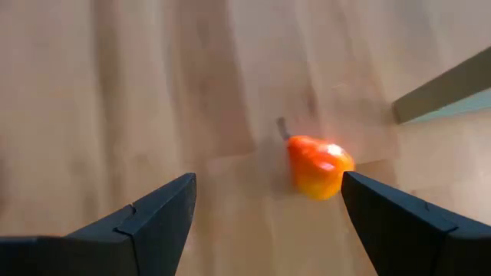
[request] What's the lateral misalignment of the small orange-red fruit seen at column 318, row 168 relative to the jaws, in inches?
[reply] 0.9 in right
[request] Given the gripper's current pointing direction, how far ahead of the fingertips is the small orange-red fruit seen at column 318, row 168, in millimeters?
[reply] 14 mm
